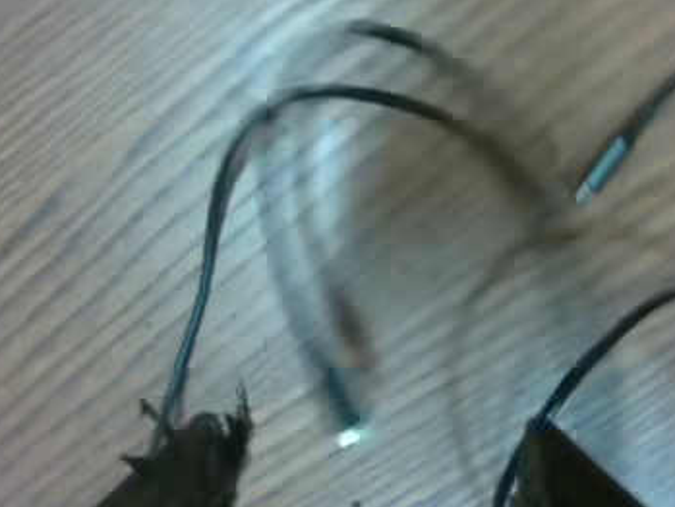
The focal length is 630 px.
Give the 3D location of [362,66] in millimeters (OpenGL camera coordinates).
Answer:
(10, 69, -229)

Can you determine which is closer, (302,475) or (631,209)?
(631,209)

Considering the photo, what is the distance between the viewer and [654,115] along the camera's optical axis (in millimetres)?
224

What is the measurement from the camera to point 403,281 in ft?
0.812

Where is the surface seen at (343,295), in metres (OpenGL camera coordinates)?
(0.003, -0.016, -0.250)

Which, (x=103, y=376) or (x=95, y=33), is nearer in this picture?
(x=95, y=33)

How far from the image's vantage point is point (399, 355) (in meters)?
0.255

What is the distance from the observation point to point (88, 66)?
0.237 metres

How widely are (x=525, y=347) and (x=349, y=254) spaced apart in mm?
80

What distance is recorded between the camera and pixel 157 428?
0.887 ft

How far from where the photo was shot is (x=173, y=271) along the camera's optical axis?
0.832 feet

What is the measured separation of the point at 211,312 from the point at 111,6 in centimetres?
12.1

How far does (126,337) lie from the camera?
0.858 ft

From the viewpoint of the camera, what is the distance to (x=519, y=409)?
257 millimetres

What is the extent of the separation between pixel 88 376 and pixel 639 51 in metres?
0.251

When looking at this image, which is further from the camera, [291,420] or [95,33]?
[291,420]

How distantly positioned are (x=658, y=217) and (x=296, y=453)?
17.5 cm

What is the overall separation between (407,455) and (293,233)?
105 mm

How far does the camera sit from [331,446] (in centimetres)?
26.7

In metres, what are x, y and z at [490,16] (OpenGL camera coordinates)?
(0.056, 0.086, -0.221)

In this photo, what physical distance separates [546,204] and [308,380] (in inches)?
4.65
